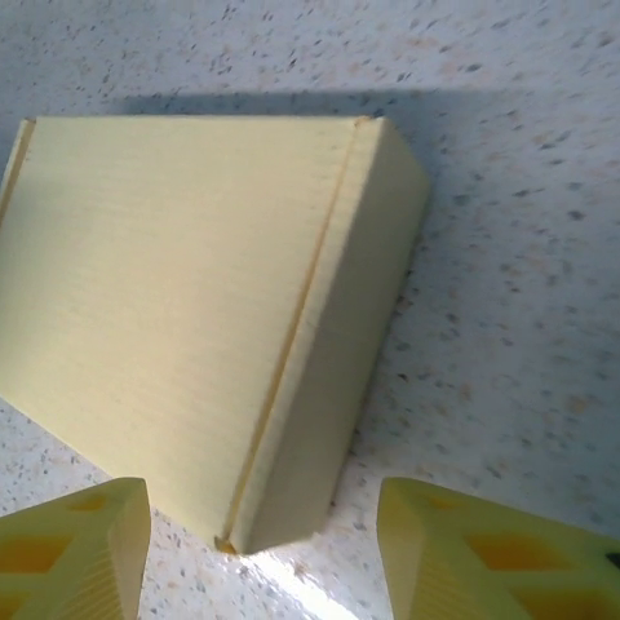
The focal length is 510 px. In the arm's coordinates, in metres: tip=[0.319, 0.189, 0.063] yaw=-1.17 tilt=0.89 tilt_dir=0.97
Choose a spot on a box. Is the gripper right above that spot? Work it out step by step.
Box: pixel (189, 283)
Where the gripper would land: (375, 484)
Offset right in the image ≈ -0.030 m
Offset up in the image ≈ 0.052 m
Image right, in the arm's axes = (cos(yaw), sin(yaw)) = (cos(-1.17), sin(-1.17)) = (0.390, -0.921)
Image up, in the arm's axes = (-sin(yaw), cos(yaw)) = (0.921, 0.390)
Move = offset right × image right + offset up × image up = -0.030 × (0.390, -0.921) + 0.052 × (0.921, 0.390) = (0.036, 0.048) m
New position = tip + move = (0.319, 0.189) + (0.036, 0.048) = (0.355, 0.237) m
Distance to move = √(0.036² + 0.048²) = 0.060 m
Lined up (within 0.02 m)? 0.060 ≥ 0.02, so no
